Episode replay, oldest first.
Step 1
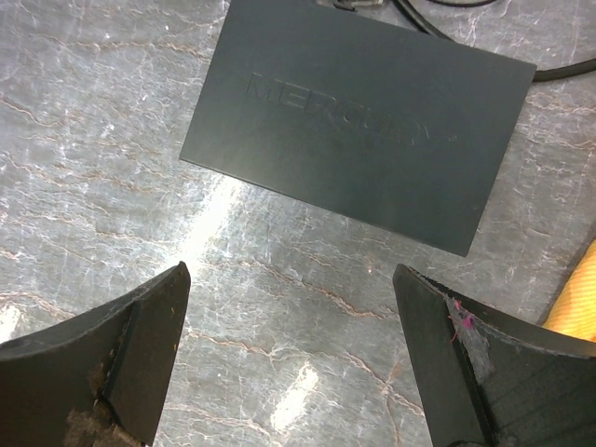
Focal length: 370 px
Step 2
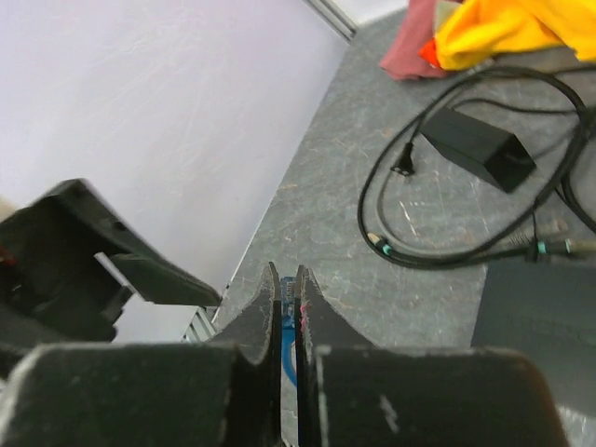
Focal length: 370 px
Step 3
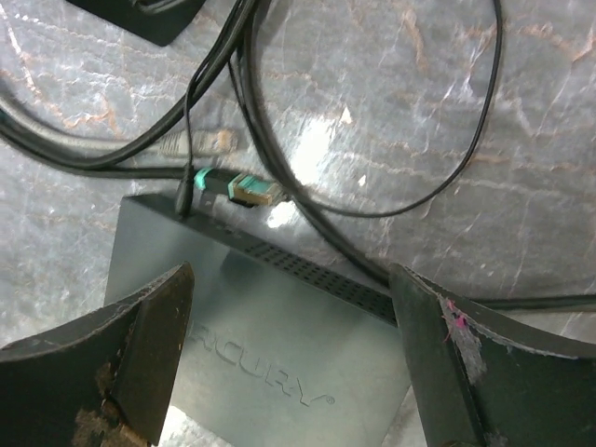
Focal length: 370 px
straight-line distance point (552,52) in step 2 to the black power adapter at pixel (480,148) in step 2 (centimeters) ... 16
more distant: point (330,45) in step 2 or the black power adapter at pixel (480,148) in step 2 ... point (330,45) in step 2
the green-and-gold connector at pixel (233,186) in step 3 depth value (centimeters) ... 17
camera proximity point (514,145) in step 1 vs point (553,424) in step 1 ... point (553,424) in step 1
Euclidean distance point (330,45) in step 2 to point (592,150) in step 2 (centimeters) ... 66
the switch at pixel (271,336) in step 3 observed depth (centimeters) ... 16
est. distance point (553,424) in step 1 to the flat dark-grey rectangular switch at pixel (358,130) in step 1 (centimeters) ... 15
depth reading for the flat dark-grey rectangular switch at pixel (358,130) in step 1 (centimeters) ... 18
